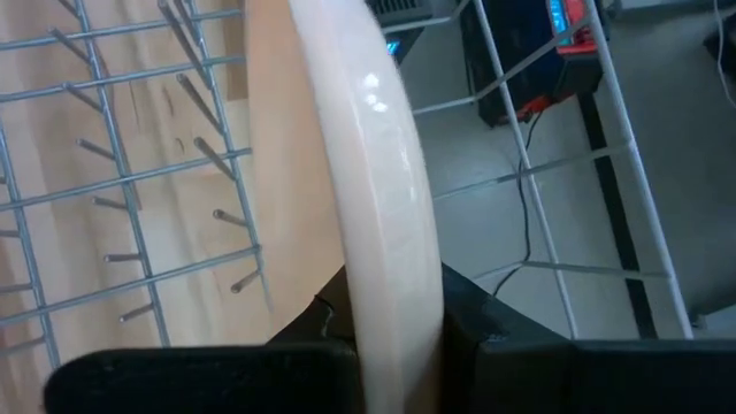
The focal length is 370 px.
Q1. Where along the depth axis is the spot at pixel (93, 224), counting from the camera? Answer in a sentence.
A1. The camera is 26.6 cm from the spot at pixel (93, 224).

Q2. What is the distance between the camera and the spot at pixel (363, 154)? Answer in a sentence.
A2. The camera is 6.0 cm from the spot at pixel (363, 154).

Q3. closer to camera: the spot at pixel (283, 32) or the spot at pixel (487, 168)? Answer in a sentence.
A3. It's the spot at pixel (283, 32).

